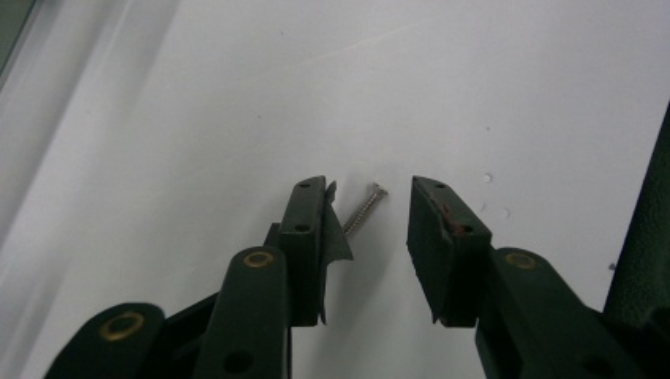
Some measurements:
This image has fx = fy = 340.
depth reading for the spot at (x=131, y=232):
4.6 inches
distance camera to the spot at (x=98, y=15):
4.7 inches
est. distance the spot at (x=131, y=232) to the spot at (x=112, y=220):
0.3 inches
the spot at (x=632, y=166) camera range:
5.1 inches
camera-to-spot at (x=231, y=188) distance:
4.7 inches
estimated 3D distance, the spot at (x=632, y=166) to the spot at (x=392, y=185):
3.7 inches
